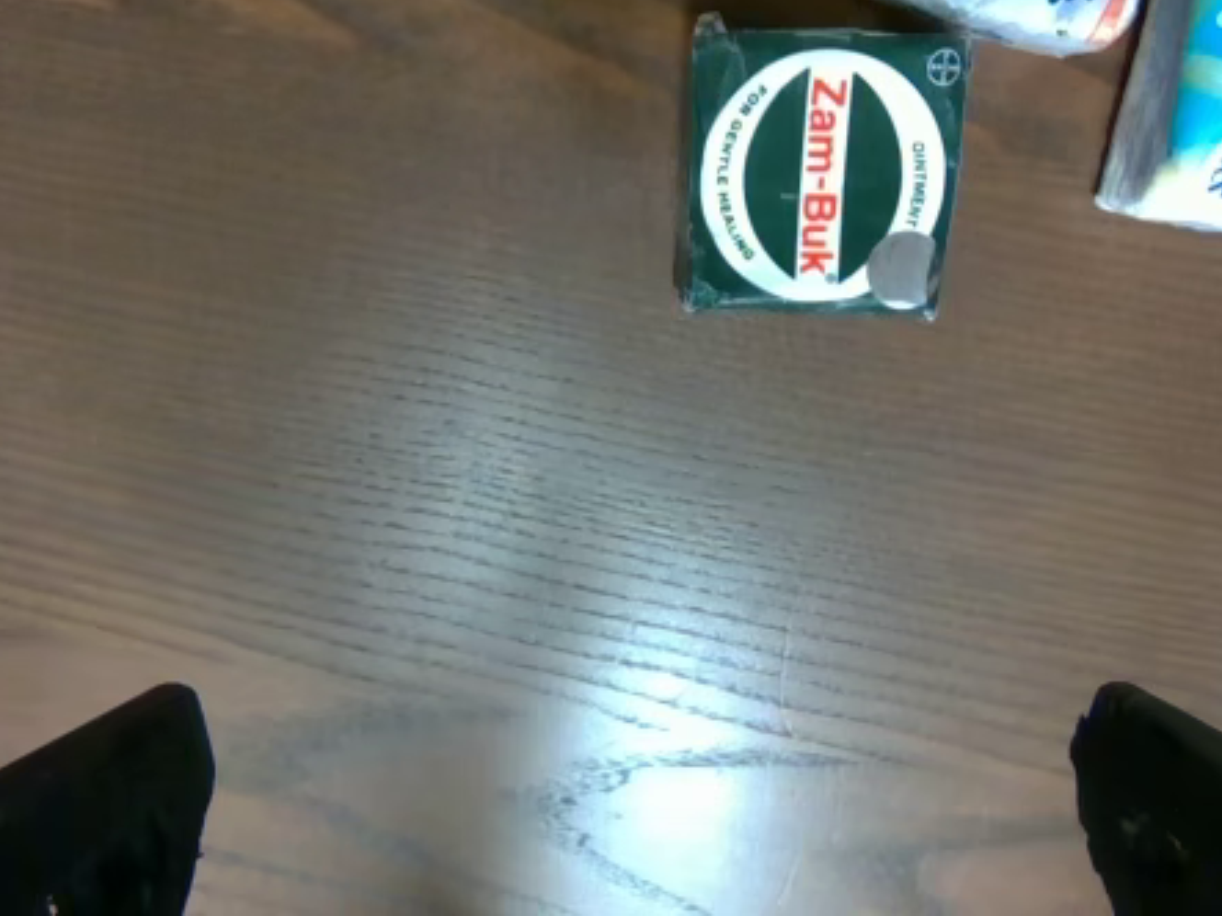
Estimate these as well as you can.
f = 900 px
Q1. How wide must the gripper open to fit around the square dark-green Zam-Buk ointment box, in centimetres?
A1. 5.9cm.

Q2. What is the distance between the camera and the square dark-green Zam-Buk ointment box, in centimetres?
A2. 20.0cm.

